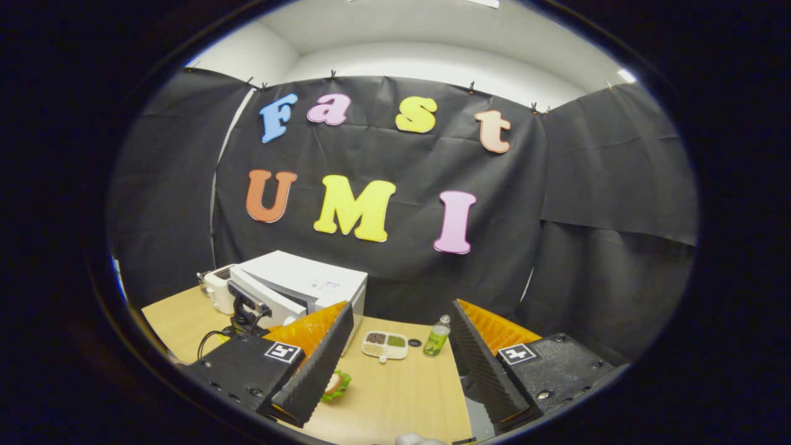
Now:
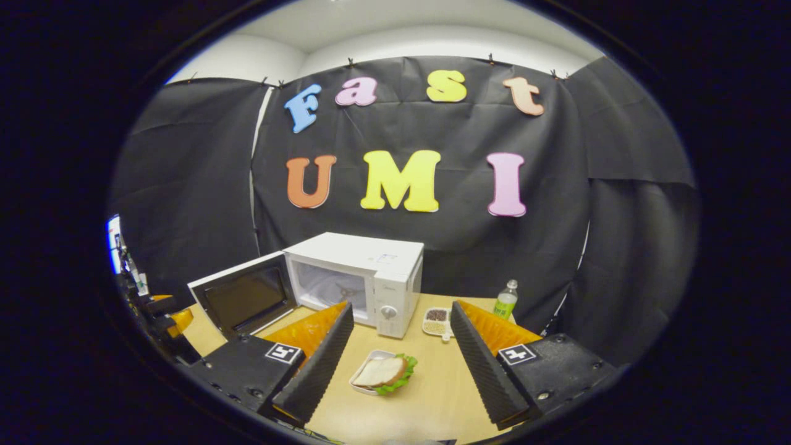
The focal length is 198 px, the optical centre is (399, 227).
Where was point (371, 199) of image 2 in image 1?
[324, 222]
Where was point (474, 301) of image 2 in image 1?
[412, 328]
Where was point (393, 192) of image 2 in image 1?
[345, 218]
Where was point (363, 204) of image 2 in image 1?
[316, 226]
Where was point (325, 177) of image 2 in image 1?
[284, 193]
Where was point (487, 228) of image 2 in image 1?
[431, 263]
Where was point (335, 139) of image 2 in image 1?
[298, 156]
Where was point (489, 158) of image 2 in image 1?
[442, 195]
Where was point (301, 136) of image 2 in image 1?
[268, 148]
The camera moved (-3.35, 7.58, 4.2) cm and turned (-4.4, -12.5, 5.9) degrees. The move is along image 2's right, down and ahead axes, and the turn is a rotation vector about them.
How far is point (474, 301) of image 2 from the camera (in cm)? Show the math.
In image 1: (412, 328)
Lens distortion: too large to triangulate
Depth: about 69.6 cm
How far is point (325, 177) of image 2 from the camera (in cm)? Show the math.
In image 1: (284, 193)
Lens distortion: too large to triangulate
Depth: about 91.8 cm
